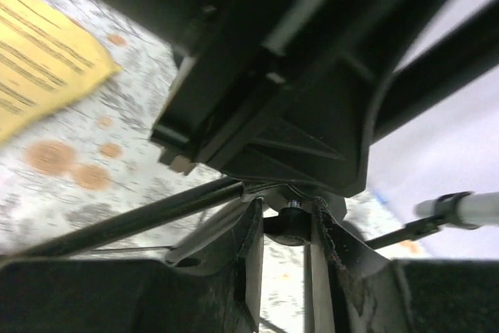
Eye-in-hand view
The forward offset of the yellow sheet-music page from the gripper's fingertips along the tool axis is 23.0 centimeters.
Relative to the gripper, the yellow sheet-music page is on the left.
